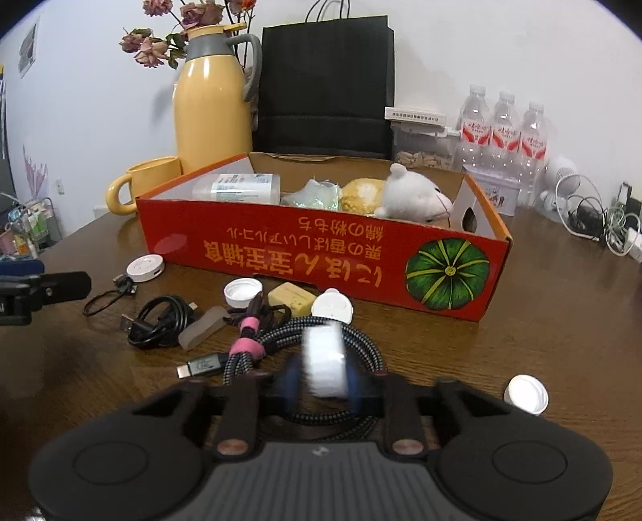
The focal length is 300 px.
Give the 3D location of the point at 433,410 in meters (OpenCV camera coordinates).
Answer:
(0.035, 0.038, 0.083)

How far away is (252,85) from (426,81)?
0.342 meters

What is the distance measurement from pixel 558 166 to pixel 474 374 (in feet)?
1.703

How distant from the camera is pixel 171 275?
0.850 feet

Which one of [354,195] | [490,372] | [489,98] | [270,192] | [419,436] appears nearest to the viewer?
[419,436]

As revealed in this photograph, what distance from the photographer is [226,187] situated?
0.824 feet

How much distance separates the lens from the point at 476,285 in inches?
7.46

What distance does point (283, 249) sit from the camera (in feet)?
0.731

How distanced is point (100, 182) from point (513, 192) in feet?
4.471

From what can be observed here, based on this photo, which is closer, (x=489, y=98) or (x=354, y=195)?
(x=354, y=195)

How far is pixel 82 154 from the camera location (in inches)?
34.36

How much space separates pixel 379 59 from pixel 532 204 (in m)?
0.413

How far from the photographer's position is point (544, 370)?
0.535 ft

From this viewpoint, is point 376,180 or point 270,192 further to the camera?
point 376,180

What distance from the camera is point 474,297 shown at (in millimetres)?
195

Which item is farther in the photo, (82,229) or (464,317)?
(82,229)

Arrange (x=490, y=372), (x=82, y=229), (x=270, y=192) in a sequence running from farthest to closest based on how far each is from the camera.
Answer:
1. (x=82, y=229)
2. (x=270, y=192)
3. (x=490, y=372)

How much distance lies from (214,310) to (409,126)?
410 millimetres

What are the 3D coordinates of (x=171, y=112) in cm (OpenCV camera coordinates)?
(-43.6, -51.1, 67.3)

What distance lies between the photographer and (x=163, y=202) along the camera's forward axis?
9.14 inches

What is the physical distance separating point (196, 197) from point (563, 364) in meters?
0.346

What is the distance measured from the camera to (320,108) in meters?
0.471

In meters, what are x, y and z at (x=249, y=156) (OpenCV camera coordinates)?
(-0.112, -0.204, 0.421)
